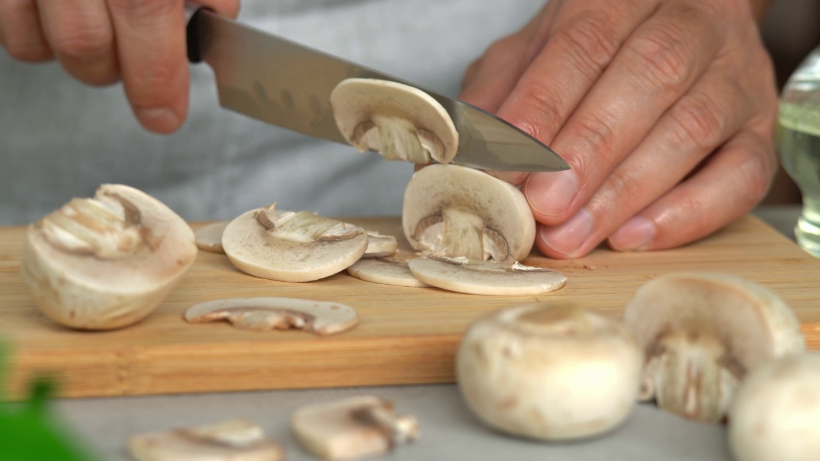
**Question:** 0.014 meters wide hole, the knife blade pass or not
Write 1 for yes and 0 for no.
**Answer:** 0

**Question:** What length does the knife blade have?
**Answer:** roughly 0.135 meters

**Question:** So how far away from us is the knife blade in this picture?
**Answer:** roughly 0.412 meters

